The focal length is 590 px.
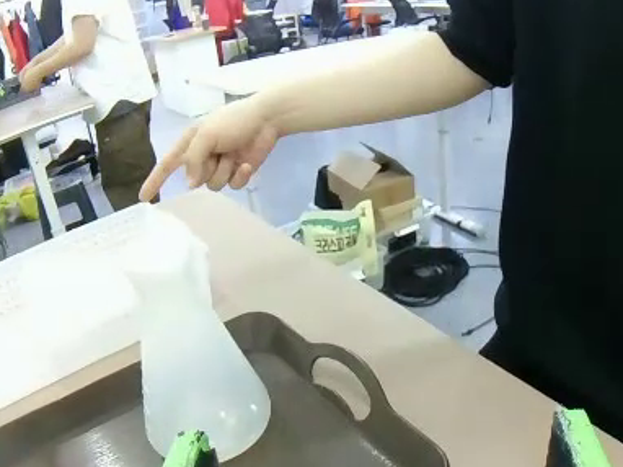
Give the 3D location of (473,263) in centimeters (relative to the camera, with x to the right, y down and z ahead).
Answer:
(65.7, 11.7, 233.6)

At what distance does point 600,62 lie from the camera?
0.384 metres

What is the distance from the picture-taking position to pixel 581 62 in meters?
0.399

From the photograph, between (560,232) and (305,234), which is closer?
(560,232)

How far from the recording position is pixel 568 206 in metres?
0.450

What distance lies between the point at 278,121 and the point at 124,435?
32.0cm

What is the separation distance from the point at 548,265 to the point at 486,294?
66.91 inches

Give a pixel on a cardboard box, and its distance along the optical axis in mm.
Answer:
(377, 185), 2253 mm

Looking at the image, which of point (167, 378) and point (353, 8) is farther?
point (353, 8)

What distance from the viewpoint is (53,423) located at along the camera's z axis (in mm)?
480

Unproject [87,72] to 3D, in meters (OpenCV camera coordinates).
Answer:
(-0.878, -0.636, 2.148)

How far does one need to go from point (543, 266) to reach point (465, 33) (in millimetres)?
231

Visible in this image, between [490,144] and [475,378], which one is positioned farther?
[490,144]

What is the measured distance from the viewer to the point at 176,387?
40.8cm

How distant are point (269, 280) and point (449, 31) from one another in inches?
13.44

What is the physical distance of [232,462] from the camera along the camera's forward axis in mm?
430

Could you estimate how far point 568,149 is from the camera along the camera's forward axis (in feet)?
1.428

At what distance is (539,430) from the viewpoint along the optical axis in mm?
412
